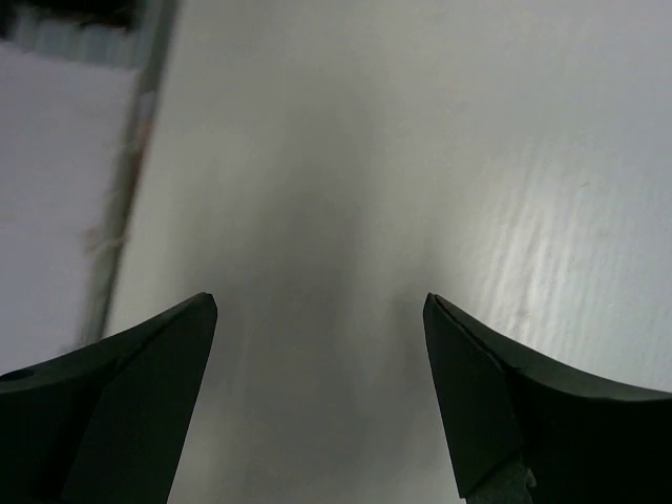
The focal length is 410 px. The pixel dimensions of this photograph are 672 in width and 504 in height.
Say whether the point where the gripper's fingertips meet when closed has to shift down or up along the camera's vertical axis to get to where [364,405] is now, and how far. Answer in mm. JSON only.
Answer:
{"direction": "down", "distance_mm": 53}

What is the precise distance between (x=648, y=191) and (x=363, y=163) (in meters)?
0.12

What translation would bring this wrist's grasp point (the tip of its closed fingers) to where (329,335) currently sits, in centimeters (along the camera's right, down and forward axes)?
(0.3, 2.0, 4.8)

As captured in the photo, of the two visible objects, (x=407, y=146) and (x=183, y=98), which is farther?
(x=183, y=98)

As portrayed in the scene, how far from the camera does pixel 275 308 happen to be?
203mm

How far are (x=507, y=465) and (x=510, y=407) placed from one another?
0.039ft

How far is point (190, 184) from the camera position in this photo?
0.701 feet

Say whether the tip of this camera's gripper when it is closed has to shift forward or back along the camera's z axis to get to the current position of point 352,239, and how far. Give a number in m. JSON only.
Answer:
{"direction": "forward", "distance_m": 0.047}

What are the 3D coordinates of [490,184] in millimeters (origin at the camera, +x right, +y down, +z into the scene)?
(70, -33, 185)

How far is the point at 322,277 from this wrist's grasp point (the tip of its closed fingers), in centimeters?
5.0

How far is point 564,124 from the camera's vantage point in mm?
179

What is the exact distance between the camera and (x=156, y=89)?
0.22 metres

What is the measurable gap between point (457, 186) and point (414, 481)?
13.7 cm

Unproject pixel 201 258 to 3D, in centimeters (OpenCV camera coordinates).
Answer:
(-7.0, 0.0, 21.1)

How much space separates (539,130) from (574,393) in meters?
0.15

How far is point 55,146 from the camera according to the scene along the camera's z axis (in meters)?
0.23

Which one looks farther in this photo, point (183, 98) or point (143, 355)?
point (183, 98)

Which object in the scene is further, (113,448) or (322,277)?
(322,277)

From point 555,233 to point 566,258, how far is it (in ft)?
0.04

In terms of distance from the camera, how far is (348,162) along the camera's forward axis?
198mm

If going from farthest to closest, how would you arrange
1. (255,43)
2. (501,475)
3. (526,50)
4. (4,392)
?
(255,43)
(526,50)
(501,475)
(4,392)

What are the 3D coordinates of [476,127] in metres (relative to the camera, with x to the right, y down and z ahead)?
(0.064, -0.060, 0.187)

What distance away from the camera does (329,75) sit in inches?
7.89

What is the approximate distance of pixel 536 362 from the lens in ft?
0.29

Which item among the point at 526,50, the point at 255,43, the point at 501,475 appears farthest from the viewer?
the point at 255,43

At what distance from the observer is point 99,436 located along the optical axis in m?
0.08

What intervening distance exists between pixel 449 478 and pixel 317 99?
0.19 meters
